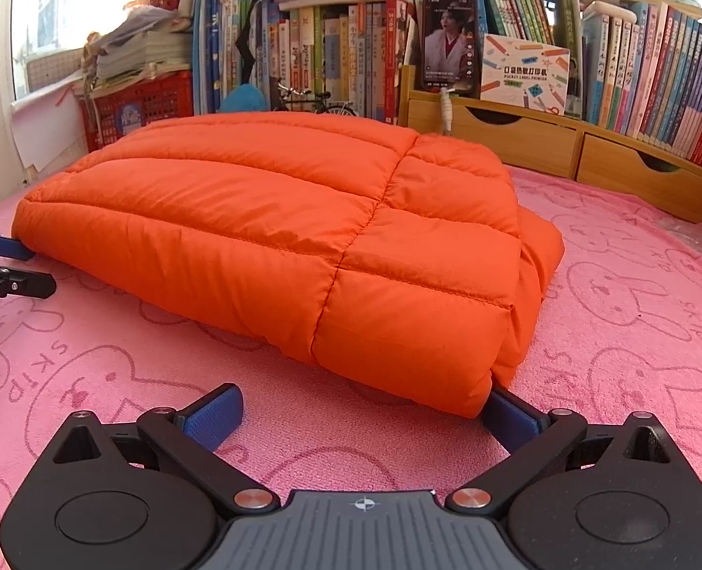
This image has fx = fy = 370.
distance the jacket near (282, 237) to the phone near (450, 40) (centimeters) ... 45.6
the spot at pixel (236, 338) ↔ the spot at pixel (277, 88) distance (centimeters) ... 50.2
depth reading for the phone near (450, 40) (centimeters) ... 42.5
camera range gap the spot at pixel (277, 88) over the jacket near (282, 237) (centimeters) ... 38.9
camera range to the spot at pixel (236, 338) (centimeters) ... 18.5
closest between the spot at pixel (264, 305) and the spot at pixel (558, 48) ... spot at pixel (264, 305)
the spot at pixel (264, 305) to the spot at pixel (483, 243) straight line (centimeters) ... 9.5
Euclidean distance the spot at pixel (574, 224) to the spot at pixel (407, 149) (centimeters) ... 20.8
